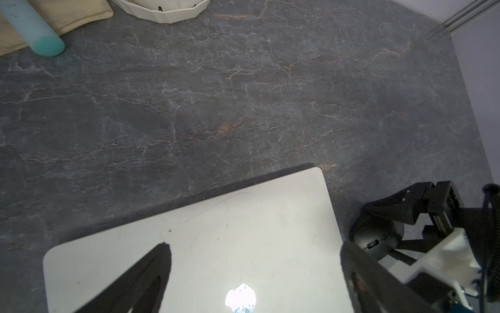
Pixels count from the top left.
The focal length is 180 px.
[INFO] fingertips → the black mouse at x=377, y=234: 9 inches
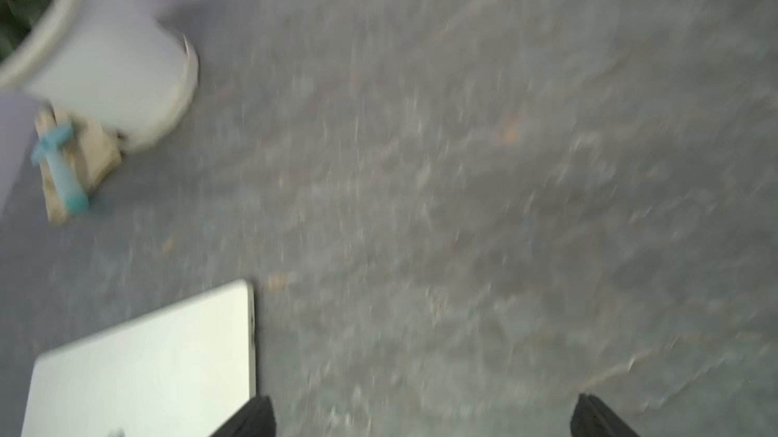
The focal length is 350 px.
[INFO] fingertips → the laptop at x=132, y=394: 15 inches
